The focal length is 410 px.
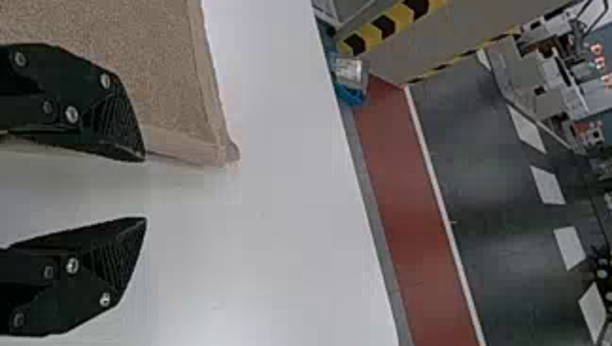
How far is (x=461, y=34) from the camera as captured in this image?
8.016 ft

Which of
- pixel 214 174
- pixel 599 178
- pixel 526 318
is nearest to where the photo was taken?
pixel 214 174

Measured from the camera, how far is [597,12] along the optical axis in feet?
36.15

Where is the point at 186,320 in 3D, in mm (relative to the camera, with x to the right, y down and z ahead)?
(-74, 91, 247)

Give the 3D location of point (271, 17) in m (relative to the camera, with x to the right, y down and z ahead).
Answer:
(-0.037, -0.163, 0.436)

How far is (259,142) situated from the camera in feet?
1.17

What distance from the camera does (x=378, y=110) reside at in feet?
8.48

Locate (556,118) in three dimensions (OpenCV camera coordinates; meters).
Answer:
(5.781, -1.260, 9.780)

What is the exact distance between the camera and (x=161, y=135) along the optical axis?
269 millimetres

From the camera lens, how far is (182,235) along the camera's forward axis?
0.869 feet

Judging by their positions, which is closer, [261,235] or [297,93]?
[261,235]

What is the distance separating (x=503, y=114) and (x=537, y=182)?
3.712ft

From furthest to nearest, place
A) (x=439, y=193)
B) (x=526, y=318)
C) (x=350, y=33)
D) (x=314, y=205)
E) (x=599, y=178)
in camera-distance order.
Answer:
(x=599, y=178), (x=526, y=318), (x=439, y=193), (x=350, y=33), (x=314, y=205)

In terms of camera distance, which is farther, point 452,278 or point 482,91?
point 482,91

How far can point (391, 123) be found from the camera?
2.68 metres

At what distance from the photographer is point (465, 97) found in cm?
443.7

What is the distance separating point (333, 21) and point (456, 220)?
5.469 feet

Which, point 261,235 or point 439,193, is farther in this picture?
point 439,193

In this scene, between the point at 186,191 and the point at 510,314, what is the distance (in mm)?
3603

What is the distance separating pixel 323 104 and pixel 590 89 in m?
13.81

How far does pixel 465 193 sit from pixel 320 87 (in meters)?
3.19

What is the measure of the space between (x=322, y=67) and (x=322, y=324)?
28.7 cm

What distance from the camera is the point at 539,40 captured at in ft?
25.52
